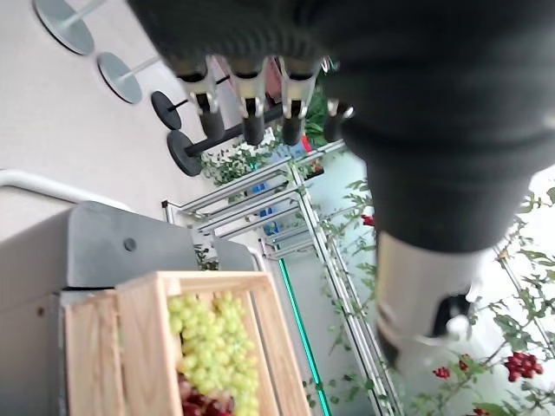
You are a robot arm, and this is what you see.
Depth to the surface at (486, 213), please.
A: 67 millimeters
B: 41 millimeters
-> A
Which one is farther, camera-wise: the surface at (27, 63) or the surface at (16, 149)?
A: the surface at (16, 149)
B: the surface at (27, 63)
-> B
What's the distance to the surface at (121, 245) from the camera position?
A: 519 millimeters
B: 1140 millimeters
-> A
i need the depth for the surface at (48, 382)
A: 373 millimeters
B: 204 millimeters
-> A
